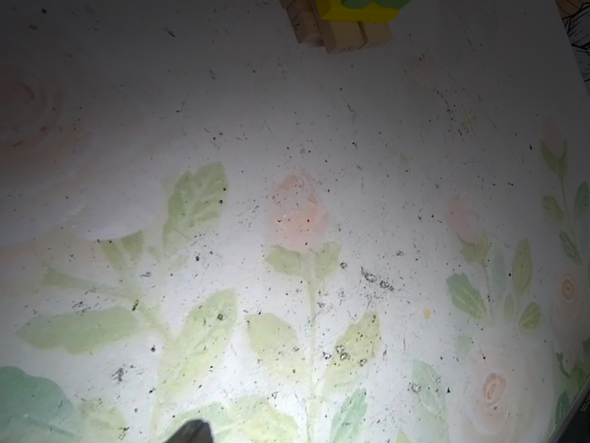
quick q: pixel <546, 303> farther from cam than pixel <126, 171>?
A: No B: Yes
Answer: B
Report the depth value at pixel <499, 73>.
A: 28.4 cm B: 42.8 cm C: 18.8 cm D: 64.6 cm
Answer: B
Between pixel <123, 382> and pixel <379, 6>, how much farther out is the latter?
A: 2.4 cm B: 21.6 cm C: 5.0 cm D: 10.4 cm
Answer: C
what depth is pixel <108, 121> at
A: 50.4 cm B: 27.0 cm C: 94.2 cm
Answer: B
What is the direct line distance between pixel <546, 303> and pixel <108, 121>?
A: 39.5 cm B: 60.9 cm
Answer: A
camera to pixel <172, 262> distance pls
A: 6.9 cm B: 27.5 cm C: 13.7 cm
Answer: B
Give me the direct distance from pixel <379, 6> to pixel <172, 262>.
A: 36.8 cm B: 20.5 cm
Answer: B
